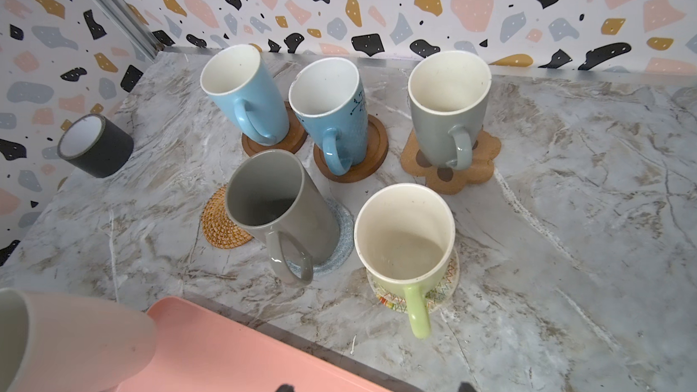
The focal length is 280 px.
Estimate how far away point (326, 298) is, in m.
0.338
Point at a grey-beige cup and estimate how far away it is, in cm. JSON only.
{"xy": [275, 203], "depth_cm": 32.8}
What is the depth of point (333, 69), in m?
0.328
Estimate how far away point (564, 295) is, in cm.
28.9
